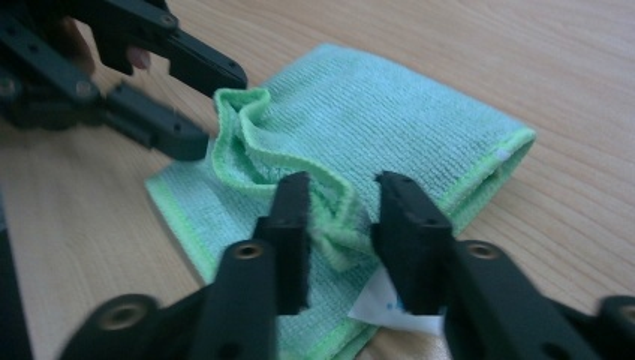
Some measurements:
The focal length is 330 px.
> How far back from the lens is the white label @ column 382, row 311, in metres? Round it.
approx. 0.09 metres
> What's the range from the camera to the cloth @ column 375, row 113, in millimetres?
approx. 145 millimetres
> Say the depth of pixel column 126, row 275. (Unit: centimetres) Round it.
approx. 14 centimetres
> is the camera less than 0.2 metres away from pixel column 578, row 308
yep
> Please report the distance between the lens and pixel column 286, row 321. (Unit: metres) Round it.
approx. 0.10 metres
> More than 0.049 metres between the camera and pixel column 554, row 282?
yep
